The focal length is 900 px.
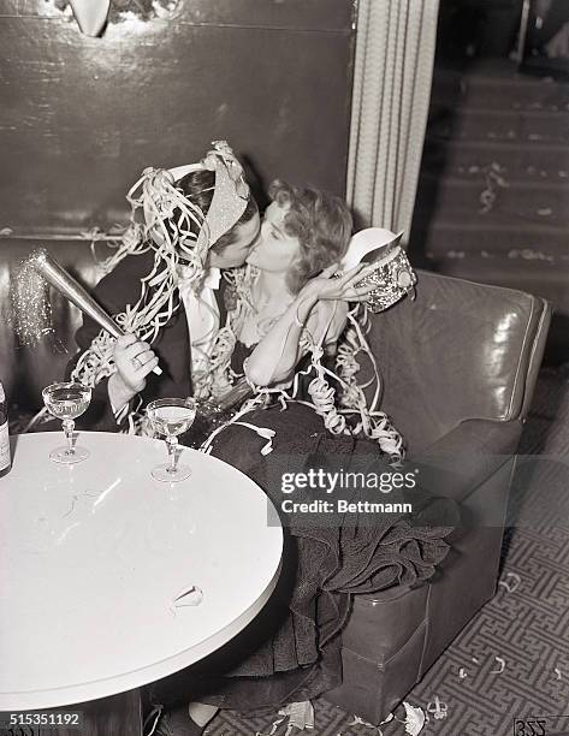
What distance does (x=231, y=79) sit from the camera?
2.59m

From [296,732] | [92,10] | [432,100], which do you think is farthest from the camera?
[432,100]

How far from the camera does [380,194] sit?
266 centimetres

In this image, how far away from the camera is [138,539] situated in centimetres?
144

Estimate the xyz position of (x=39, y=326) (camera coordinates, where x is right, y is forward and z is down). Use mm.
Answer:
(-620, 2285, -105)

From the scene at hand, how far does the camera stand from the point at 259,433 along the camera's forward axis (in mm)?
1937

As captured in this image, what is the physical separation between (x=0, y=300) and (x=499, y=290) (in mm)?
1225

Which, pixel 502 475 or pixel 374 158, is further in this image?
pixel 374 158

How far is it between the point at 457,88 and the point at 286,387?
4895 mm

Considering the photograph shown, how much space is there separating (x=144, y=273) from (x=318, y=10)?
947 millimetres

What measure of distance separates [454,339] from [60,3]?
1396 mm

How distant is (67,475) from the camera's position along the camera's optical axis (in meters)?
1.62

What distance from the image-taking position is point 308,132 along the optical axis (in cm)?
268

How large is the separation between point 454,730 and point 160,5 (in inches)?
78.6

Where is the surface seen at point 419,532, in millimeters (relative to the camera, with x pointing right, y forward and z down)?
(268, 1803, 327)

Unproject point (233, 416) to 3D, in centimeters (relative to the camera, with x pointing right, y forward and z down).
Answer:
(-12, 208, 11)

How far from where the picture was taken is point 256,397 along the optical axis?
2.13m

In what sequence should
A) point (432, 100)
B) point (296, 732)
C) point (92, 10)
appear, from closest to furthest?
1. point (296, 732)
2. point (92, 10)
3. point (432, 100)

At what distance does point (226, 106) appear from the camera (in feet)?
8.59

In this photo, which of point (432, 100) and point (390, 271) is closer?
point (390, 271)

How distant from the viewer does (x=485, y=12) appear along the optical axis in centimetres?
704

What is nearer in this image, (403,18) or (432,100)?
(403,18)

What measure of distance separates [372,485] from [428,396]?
0.43m
